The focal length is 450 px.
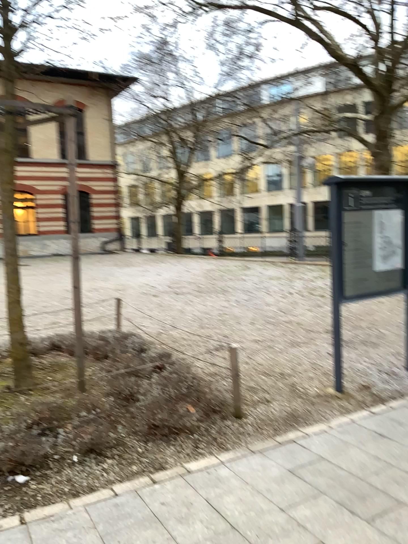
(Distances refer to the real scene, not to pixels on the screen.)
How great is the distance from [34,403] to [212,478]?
1.54 meters

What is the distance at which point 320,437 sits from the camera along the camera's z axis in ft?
10.6

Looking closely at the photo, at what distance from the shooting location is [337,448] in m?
3.06

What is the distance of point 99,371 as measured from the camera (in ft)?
13.6

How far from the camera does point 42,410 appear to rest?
339 cm

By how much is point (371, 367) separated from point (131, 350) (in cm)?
251

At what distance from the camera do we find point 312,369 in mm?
4727

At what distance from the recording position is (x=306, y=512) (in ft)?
7.77

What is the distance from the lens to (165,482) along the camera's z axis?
8.85 feet

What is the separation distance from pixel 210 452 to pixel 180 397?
2.60 feet

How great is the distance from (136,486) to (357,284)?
2653 mm

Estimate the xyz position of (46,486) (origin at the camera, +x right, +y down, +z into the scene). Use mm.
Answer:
(-924, 1303, 2662)

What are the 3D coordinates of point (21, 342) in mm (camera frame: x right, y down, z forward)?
(-1648, 689, 4082)

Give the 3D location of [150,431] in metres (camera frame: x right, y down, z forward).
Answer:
(-0.39, 1.24, 3.37)

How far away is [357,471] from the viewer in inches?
109

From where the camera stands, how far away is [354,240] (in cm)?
419

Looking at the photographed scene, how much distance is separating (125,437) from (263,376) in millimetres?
1889
